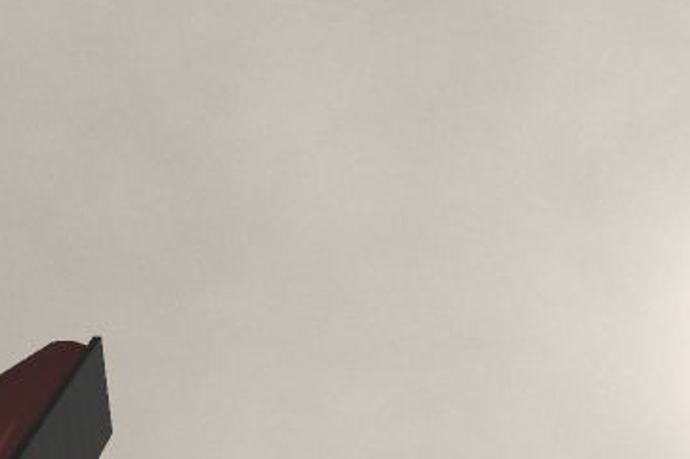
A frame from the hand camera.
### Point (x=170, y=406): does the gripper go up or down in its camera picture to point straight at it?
Aiming the end effector at point (x=170, y=406) requires, in the camera image, a move down.

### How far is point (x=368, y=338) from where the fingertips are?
Point (x=368, y=338) lies roughly 8.4 cm from the fingertips.

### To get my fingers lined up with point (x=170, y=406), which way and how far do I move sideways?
The lateral shift required before the jaws line up with point (x=170, y=406) is 6.2 cm left.

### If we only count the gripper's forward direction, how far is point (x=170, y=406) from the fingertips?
Moving straight along its axis, the tool tip reaches the level of point (x=170, y=406) after 7.1 cm.

